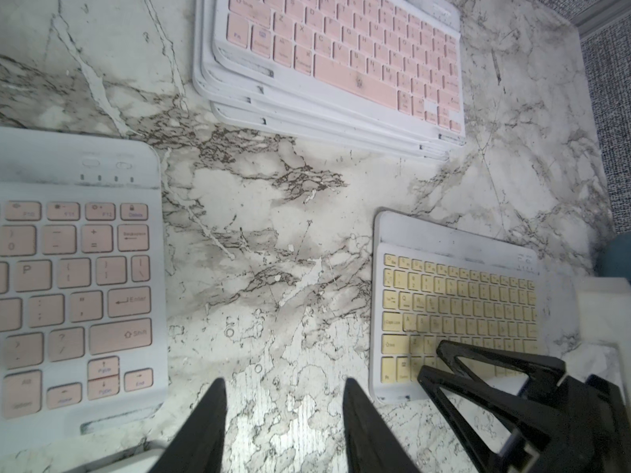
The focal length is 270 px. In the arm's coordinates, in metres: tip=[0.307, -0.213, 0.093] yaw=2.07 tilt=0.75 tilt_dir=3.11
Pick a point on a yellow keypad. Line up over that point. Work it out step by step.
Yellow keypad: at (438, 306)
Spot straight below the gripper: (227, 345)
Offset right in the picture ≈ 0.195 m
Offset up in the picture ≈ 0.017 m
Picture right, in the arm's axes = (cos(yaw), sin(yaw)) = (cos(2.07), sin(2.07)) = (-0.479, 0.878)
Picture up, in the arm's axes = (-sin(yaw), cos(yaw)) = (-0.878, -0.479)
Move = offset right × picture right + offset up × picture up = 0.195 × (-0.479, 0.878) + 0.017 × (-0.878, -0.479) = (-0.108, 0.163) m
New position = tip + move = (0.307, -0.213) + (-0.108, 0.163) = (0.199, -0.050) m
Length of the move = √((-0.108)² + 0.163²) = 0.196 m
Already lined up (within 0.02 m)? 0.196 ≥ 0.02, so no
